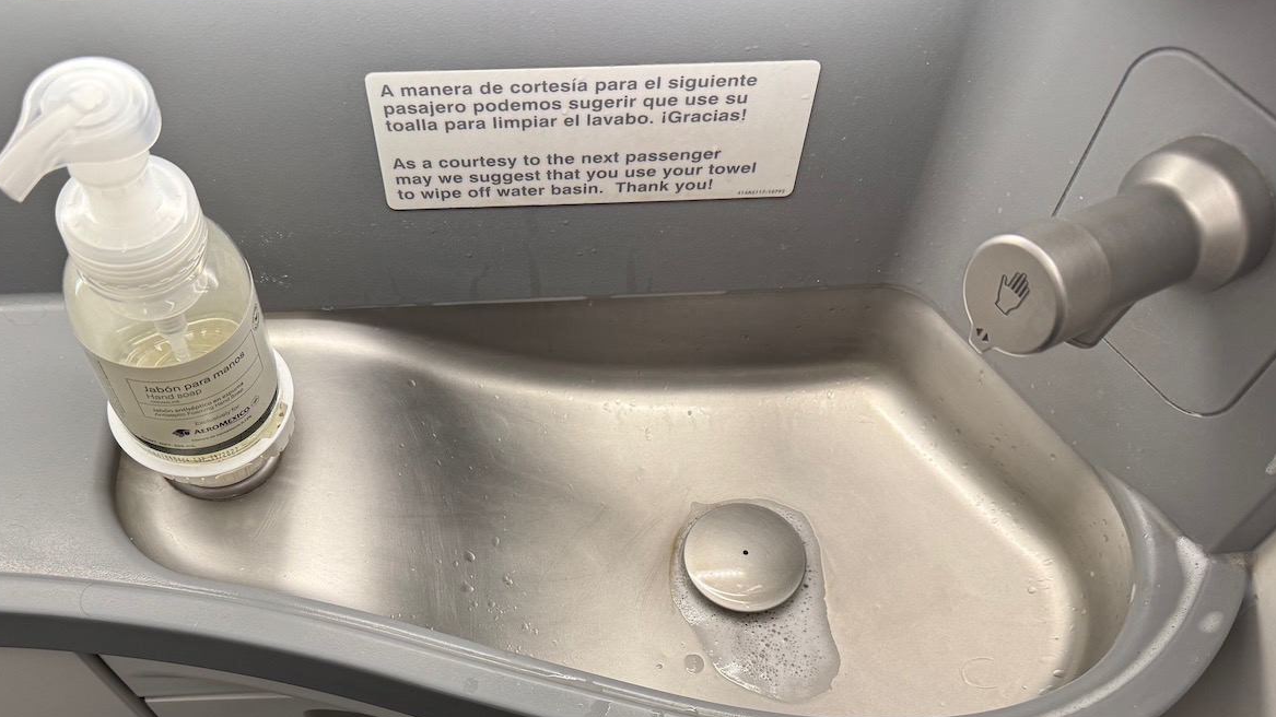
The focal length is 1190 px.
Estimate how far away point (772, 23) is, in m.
0.378
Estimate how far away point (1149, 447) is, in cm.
37.8
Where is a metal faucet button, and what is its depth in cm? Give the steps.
Pixel: (1123, 250)
Endpoints: (969, 319), (1264, 181)
Apparent size = √((1264 − 969)² + (319 − 181)²) = 326 px
True size ≈ 8.5 cm
Depth = focal length × true size / apparent size = 1190 × 8.5 / 326 = 31.0 cm
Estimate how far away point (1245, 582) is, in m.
0.368
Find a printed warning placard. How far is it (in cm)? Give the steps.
Pixel: (592, 134)
Endpoints: (375, 141), (805, 125)
Apparent size = √((805 − 375)² + (141 − 125)²) = 430 px
True size ≈ 14.4 cm
Depth = focal length × true size / apparent size = 1190 × 14.4 / 430 = 39.9 cm
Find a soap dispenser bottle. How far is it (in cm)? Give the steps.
Pixel: (152, 283)
Endpoints: (54, 67), (244, 490)
Apparent size = √((244 − 54)² + (490 − 67)²) = 464 px
True size ≈ 13.6 cm
Depth = focal length × true size / apparent size = 1190 × 13.6 / 464 = 34.9 cm
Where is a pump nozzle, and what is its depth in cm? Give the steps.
Pixel: (106, 181)
Endpoints: (50, 67), (175, 309)
Apparent size = √((175 − 50)² + (309 − 67)²) = 272 px
True size ≈ 7.2 cm
Depth = focal length × true size / apparent size = 1190 × 7.2 / 272 = 31.5 cm
